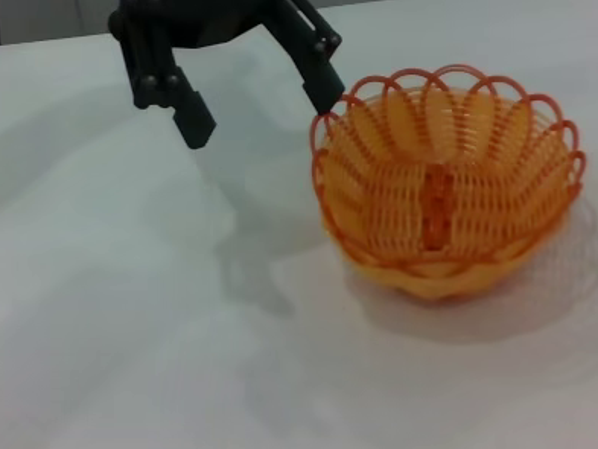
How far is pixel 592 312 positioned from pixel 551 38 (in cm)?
32.2

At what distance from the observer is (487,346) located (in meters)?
0.441

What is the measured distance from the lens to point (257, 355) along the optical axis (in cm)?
43.6

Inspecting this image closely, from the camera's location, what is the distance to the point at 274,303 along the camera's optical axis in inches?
18.36

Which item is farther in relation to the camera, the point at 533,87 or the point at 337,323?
the point at 533,87

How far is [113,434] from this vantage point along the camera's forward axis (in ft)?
1.303

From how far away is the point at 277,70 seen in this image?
68.3 cm

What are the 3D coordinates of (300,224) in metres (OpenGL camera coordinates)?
(0.001, 0.000, -0.523)

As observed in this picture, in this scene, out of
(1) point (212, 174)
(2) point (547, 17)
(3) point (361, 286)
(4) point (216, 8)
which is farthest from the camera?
(2) point (547, 17)

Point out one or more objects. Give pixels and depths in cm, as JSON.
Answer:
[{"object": "basket", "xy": [446, 181], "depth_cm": 53.5}]

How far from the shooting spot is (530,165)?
1.710ft

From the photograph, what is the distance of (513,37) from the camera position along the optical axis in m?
0.721

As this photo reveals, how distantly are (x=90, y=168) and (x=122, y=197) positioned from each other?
0.141 feet

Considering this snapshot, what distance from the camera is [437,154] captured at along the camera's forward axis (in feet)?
1.813

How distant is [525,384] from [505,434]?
0.032 metres

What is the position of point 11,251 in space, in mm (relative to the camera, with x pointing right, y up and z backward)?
(-159, -15, -506)

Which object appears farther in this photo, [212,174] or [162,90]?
[212,174]

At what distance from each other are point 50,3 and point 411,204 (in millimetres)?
1528
